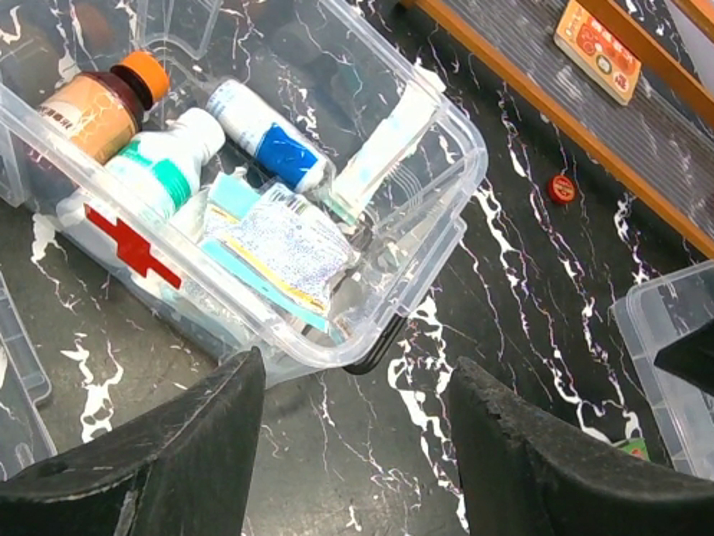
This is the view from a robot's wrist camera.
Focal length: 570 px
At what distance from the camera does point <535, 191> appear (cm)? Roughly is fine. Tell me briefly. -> Depth: 49cm.
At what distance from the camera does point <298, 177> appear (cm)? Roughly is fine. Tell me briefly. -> Depth: 36cm.
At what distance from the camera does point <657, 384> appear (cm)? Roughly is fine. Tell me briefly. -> Depth: 47cm.
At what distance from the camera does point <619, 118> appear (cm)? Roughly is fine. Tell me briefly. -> Depth: 57cm.
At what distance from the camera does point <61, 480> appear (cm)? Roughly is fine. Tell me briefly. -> Depth: 7cm.
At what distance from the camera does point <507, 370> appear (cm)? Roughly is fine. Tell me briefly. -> Depth: 42cm.
